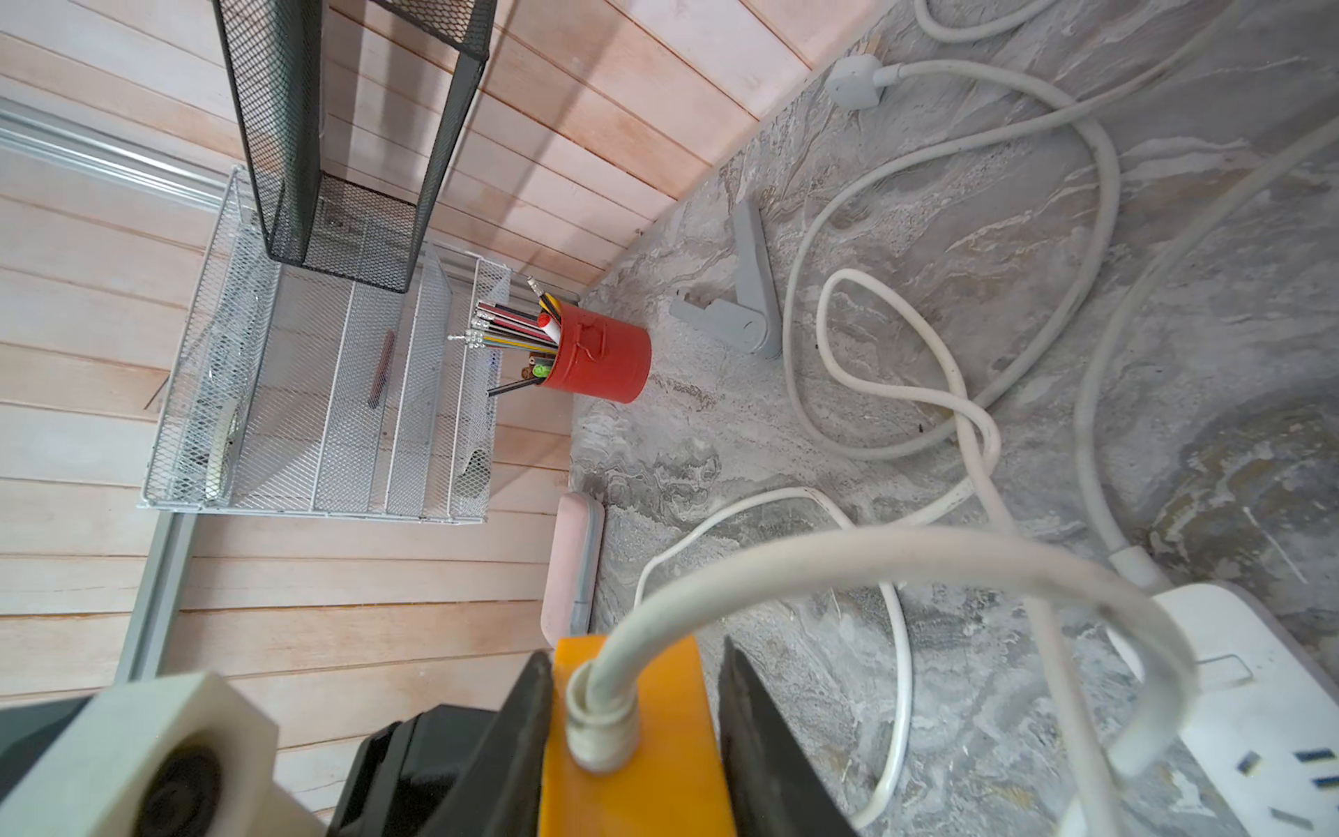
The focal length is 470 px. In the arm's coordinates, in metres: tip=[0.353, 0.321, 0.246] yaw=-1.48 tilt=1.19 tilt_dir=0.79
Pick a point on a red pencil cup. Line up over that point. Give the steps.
Red pencil cup: at (602, 364)
Spot straight below the gripper: (1082, 631)
Gap right in the image: about -0.340 m
Gap up in the image: about 0.230 m
Image right, in the arm's axes = (cos(yaw), sin(yaw)) = (cos(-1.48), sin(-1.48)) = (0.091, -0.996)
Image up, in the arm's axes = (-sin(yaw), cos(yaw)) = (0.996, 0.091)
Move = gap right * image right + gap up * image up = -0.340 * (0.091, -0.996) + 0.230 * (0.996, 0.091) = (0.198, 0.360) m
Target = tip + move = (0.353, 0.321) + (0.198, 0.360) = (0.551, 0.681) m
Distance to move = sqrt(0.198^2 + 0.360^2) = 0.411 m
Already lined up (within 0.02 m)? 0.411 >= 0.02, so no
